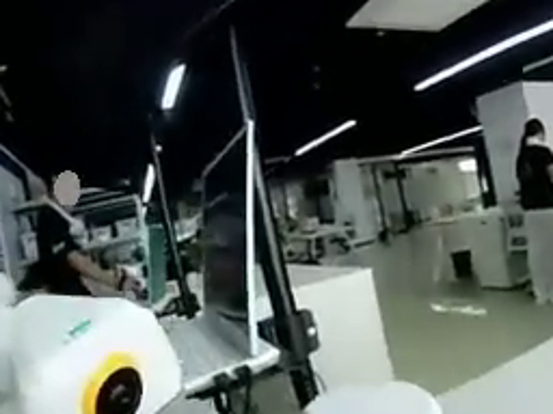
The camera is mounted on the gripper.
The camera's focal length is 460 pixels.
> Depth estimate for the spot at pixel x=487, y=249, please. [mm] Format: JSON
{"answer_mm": 3841}
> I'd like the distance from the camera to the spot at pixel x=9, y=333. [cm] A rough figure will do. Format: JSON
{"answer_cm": 13}
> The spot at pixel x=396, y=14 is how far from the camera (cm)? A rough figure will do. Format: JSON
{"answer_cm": 303}
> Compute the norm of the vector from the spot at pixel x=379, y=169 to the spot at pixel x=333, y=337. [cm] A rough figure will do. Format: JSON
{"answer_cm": 327}
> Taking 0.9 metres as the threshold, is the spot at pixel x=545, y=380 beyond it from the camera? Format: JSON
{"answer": false}
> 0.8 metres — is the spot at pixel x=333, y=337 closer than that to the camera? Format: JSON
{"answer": false}
